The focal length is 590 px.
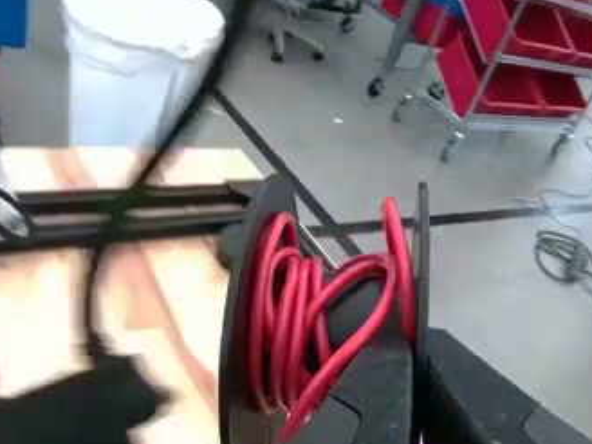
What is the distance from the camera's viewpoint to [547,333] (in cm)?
208.7

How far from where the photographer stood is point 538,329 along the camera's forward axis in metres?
2.09

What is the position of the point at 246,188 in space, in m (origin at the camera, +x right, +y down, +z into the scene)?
(-0.060, -0.041, 0.753)

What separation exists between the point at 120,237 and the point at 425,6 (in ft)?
10.20

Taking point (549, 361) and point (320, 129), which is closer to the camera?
point (549, 361)

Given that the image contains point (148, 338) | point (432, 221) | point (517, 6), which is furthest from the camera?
point (517, 6)

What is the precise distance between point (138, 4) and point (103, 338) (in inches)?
55.02

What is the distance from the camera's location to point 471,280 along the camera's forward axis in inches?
87.81

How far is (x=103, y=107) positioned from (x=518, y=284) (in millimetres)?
1666

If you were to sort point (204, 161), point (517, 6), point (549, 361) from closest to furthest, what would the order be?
point (204, 161) → point (549, 361) → point (517, 6)

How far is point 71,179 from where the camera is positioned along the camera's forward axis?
69.5 cm

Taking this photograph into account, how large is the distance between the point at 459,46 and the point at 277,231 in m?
3.25

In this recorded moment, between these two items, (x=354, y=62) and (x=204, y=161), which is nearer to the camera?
(x=204, y=161)

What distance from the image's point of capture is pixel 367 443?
0.06 metres

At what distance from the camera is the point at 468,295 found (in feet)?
7.03

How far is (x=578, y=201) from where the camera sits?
322.4 cm

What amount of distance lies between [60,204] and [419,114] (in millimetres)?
3113

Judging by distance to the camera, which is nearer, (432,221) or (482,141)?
(432,221)

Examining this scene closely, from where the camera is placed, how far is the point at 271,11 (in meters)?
3.69

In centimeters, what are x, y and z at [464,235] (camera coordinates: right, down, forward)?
(74.1, 5.9, 249.6)

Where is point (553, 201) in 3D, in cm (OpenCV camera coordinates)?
(142.4, -11.6, 310.6)

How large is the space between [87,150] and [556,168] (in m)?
3.35

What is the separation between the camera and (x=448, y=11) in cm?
318.1
